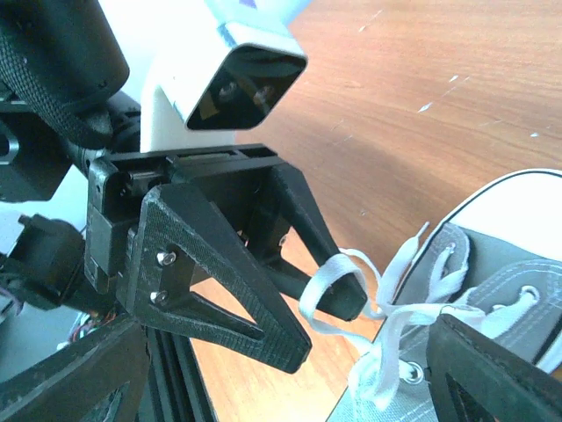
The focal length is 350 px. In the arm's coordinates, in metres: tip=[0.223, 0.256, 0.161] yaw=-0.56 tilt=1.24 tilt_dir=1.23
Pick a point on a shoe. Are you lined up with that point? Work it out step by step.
Shoe: at (486, 268)
Where the gripper would land, going straight down: (373, 386)
Offset right in the picture ≈ 0.054 m
Offset up in the picture ≈ 0.056 m
Picture right, in the arm's axes = (cos(yaw), sin(yaw)) = (cos(-0.56), sin(-0.56)) = (0.847, -0.531)
Picture up, in the arm's axes = (-sin(yaw), cos(yaw)) = (0.531, 0.847)
Move = offset right · picture right + offset up · picture up = 0.054 · (0.847, -0.531) + 0.056 · (0.531, 0.847) = (0.075, 0.019) m
Goal = tip + move = (0.223, 0.256) + (0.075, 0.019) = (0.298, 0.275) m
Length of the move = √(0.075² + 0.019²) = 0.077 m
Lined up (within 0.02 m)? 0.077 ≥ 0.02, so no
